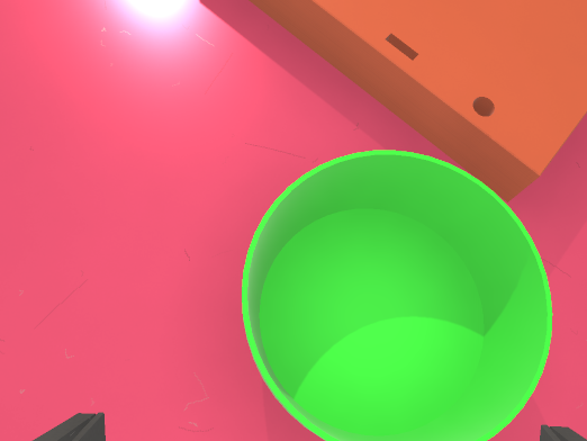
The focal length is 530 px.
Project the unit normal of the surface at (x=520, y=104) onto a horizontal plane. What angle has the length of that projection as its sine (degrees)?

approx. 0°

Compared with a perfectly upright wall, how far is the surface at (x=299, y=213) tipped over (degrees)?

approx. 10°

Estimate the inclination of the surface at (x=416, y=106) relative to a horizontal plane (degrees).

approx. 90°

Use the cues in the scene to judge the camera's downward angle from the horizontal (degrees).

approx. 68°

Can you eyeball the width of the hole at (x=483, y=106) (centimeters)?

approx. 1 cm

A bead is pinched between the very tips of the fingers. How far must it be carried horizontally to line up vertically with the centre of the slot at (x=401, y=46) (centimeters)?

approx. 16 cm

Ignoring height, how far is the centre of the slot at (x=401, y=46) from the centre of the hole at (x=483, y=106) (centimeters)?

approx. 4 cm

